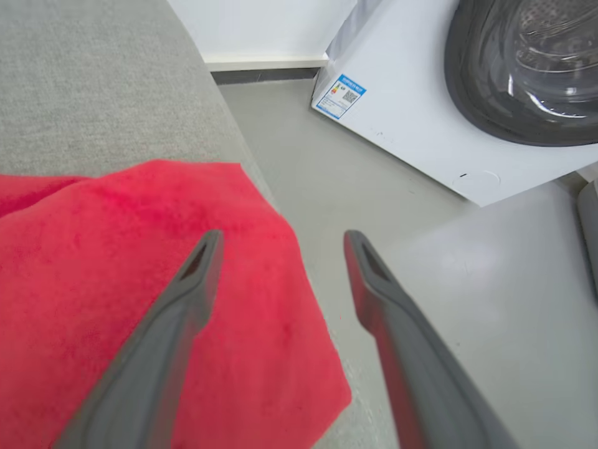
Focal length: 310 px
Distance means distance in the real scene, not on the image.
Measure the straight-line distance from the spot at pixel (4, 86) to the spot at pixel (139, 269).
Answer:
About 118 mm, straight-line.
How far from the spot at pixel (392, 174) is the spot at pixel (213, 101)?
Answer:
592 mm or so.
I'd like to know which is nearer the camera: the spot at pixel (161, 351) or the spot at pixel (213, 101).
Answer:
The spot at pixel (161, 351) is nearer the lens.
